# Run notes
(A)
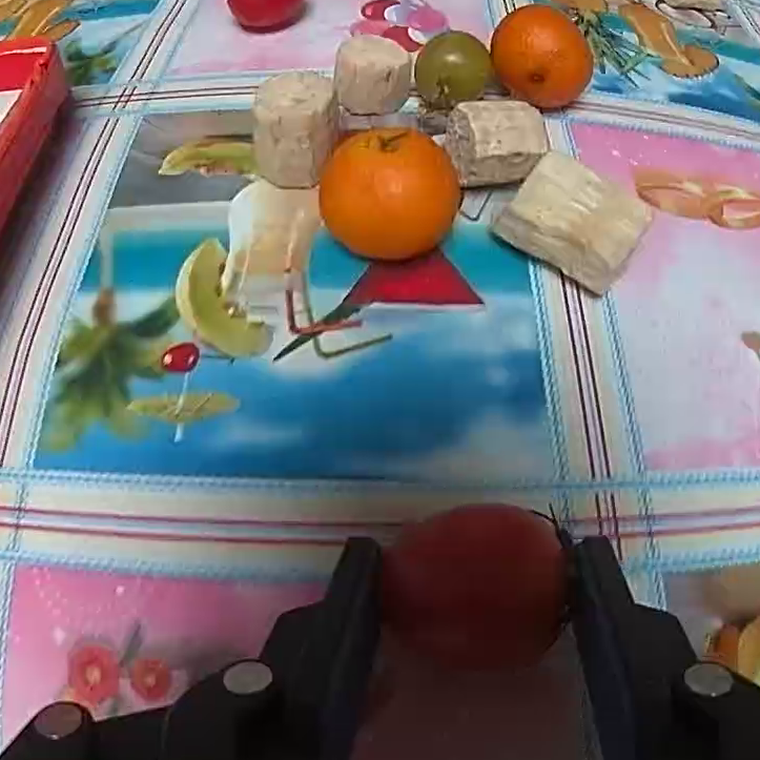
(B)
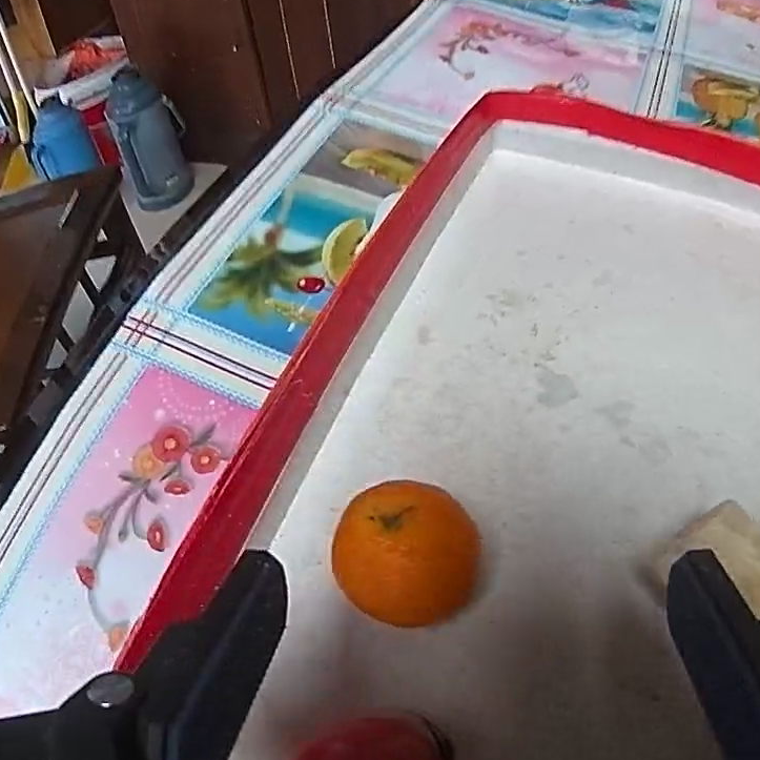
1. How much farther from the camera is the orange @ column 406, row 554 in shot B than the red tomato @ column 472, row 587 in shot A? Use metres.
0.035
